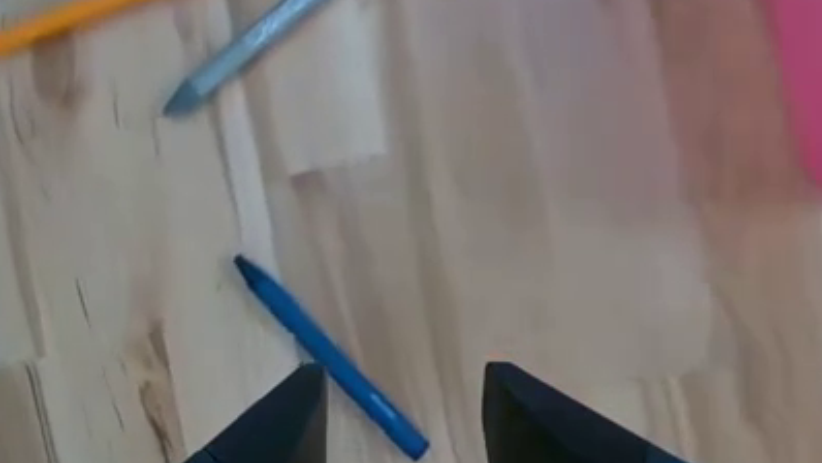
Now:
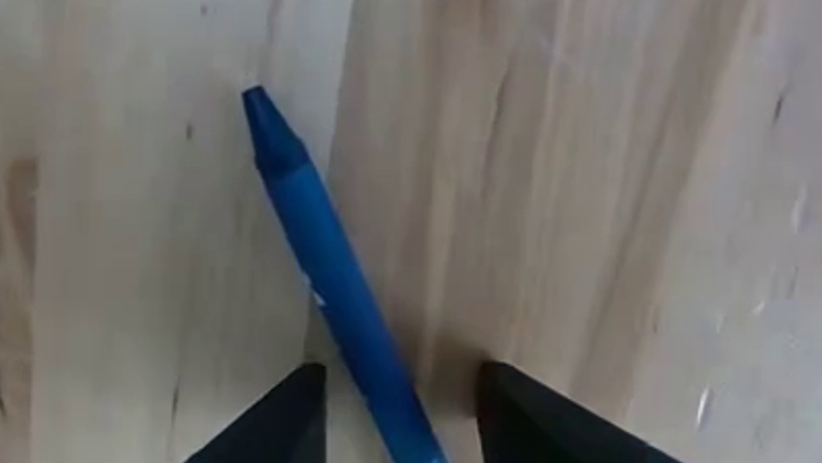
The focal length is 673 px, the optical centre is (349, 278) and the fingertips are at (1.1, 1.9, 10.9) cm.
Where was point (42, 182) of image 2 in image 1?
[164, 330]
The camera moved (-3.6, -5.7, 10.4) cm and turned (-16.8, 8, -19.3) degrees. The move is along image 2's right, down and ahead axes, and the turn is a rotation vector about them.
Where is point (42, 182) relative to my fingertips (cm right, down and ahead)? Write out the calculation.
Same point in image 1: (164, 330)
Lens distortion: small
Corrected for the turn = (164, 330) rotated by (16.8, -8, 19.3) degrees = (78, 44)
Disparity in y = 44 − 182 = -138 px
Pixels from centre = 44 − 278 = -234 px
Depth = (focal length × move down − pixels from centre × move ahead) ÷ disparity = (673 × (-5.7) − (-234) × 10.4) ÷ (-138) = (-3836.1 − (-2433.6)) ÷ (-138) = -1402.5 ÷ (-138) = 10.2 cm
Right of the camera = (x − centre x) × depth ÷ focal length = (42 − 349) × 10.2 ÷ 673 = -4.7 cm
Down from the camera = (y − centre y) × depth ÷ focal length = (182 − 278) × 10.2 ÷ 673 = -1.5 cm
From the fingertips = (right, down, depth) − fingertips = (-4.7, -1.5, 10.2) − (1.1, 1.9, 10.9) = (-5.8, -3.4, -0.7) cm
Is that point where the fingertips would close? no
